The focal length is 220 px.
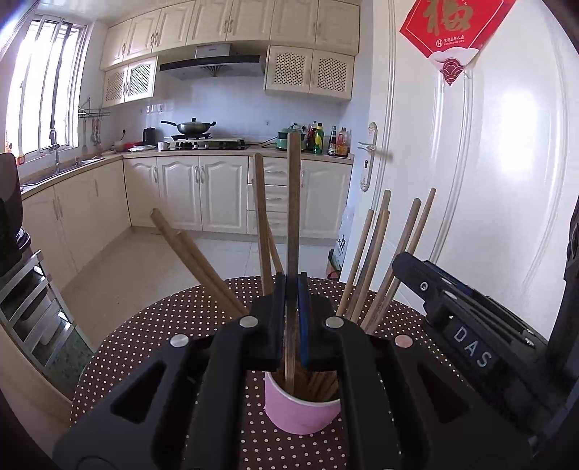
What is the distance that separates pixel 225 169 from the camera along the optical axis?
67.31 inches

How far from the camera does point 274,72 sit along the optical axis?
1.618 metres

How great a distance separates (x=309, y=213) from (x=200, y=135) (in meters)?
1.239

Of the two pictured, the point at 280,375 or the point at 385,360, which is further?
the point at 280,375

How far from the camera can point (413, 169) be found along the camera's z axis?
20.71 inches

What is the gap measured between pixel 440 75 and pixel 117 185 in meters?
2.303

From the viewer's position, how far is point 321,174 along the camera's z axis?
175.1cm

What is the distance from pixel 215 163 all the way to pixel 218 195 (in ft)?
0.887

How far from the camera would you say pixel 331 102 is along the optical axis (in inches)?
75.64

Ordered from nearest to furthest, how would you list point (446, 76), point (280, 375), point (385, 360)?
point (385, 360), point (280, 375), point (446, 76)

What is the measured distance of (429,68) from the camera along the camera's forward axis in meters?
0.391

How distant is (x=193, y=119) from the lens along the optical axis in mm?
1826

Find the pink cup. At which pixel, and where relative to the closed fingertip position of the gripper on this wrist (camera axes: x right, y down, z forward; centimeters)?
(302, 412), offset (0.7, 10.2, -0.2)

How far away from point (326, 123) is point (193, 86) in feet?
4.618

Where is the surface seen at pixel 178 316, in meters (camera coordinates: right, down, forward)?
(-0.177, 0.134, 0.298)

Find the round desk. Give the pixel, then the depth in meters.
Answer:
(152, 325), 0.269 meters

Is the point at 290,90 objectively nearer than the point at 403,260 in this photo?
No

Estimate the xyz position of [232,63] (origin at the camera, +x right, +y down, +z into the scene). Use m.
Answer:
(-0.503, -1.368, 1.445)

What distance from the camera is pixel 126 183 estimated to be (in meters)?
1.689
